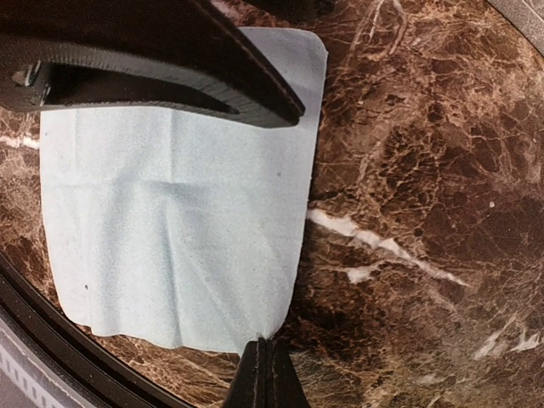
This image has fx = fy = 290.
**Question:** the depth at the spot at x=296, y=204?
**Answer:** 10.0cm

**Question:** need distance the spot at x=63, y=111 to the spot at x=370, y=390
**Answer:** 19.0cm

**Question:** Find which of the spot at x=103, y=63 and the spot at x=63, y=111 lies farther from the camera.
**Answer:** the spot at x=63, y=111

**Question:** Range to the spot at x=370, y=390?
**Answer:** 10.5cm

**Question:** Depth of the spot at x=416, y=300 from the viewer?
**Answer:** 9.8cm

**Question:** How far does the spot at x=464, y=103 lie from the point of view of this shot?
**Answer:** 8.7cm

